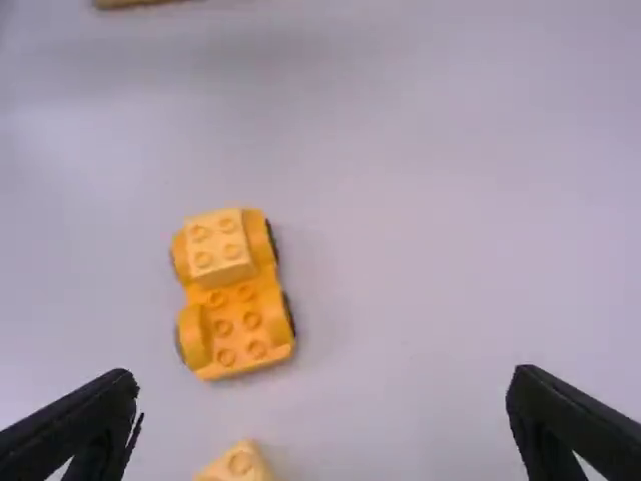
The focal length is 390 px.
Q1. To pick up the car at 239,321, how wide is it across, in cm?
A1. 5.2 cm.

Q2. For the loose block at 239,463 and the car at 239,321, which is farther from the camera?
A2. The car.

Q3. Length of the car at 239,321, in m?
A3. 0.089 m.

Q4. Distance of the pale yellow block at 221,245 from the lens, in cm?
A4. 20.9 cm.

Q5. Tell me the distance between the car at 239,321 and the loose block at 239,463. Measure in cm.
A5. 6.7 cm.

